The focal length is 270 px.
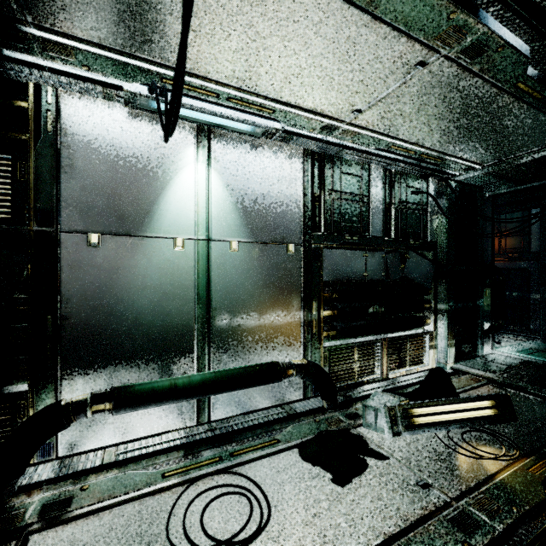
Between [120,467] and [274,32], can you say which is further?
[120,467]

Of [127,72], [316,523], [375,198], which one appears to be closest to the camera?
[316,523]

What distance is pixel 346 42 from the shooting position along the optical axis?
2594 mm

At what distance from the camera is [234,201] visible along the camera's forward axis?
418 cm

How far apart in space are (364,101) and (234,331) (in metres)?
3.62

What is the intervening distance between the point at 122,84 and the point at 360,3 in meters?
2.62

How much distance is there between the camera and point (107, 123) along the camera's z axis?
3.44 meters

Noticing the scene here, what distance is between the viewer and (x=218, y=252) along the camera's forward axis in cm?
407

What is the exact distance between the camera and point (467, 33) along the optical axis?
8.04 feet

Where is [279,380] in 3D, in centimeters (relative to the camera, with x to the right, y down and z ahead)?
(9, 155, 393)

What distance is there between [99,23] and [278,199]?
112 inches

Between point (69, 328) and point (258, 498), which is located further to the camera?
point (69, 328)

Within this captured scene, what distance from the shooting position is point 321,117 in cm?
385

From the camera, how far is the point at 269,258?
444 centimetres

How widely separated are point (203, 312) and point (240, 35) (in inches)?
126

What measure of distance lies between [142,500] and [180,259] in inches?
105

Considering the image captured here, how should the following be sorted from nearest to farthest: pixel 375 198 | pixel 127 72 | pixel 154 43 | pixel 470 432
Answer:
pixel 154 43
pixel 127 72
pixel 470 432
pixel 375 198

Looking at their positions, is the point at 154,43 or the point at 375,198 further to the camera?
the point at 375,198

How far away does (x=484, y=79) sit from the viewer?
310 centimetres

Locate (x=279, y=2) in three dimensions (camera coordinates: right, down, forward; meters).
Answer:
(0.05, -2.19, 2.21)

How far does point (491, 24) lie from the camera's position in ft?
7.89

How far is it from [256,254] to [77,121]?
280 centimetres

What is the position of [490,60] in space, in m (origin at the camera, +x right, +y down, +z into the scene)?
(2.19, -2.15, 2.76)
